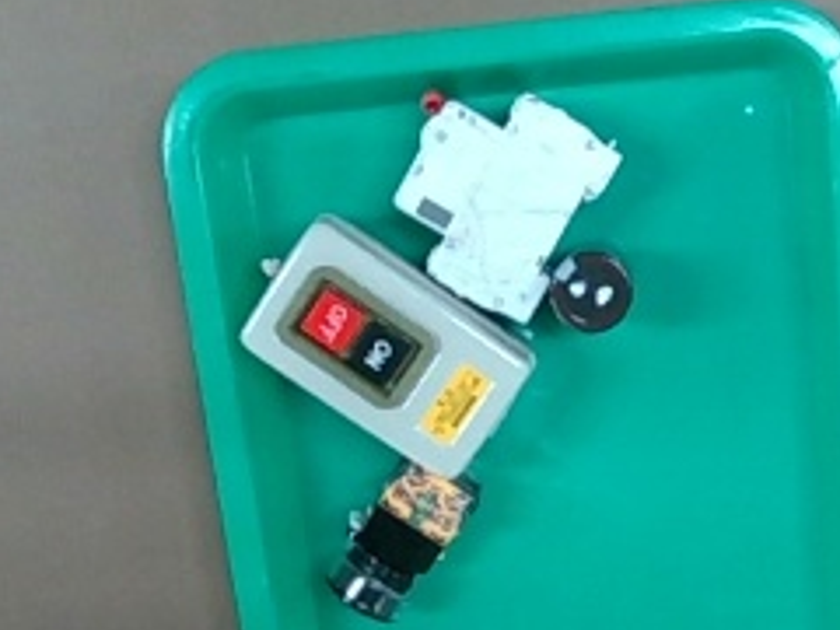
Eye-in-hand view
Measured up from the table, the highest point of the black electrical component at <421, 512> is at 0.033 m.
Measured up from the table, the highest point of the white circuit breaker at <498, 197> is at 0.036 m.
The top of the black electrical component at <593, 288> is 0.051 m above the table.
